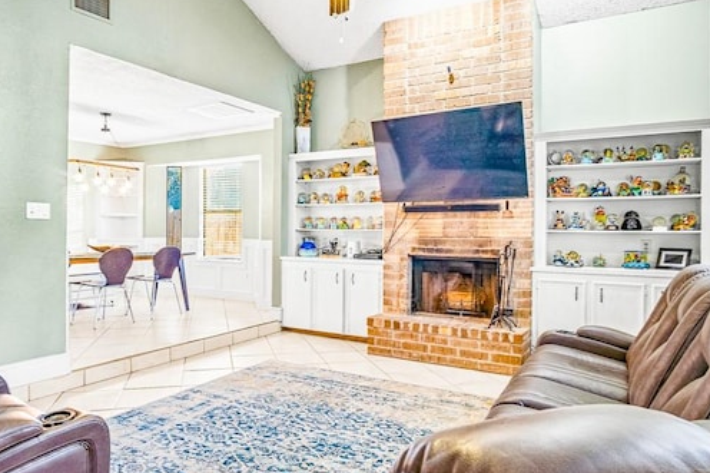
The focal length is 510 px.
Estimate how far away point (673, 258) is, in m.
4.324
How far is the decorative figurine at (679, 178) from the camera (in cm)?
434.4
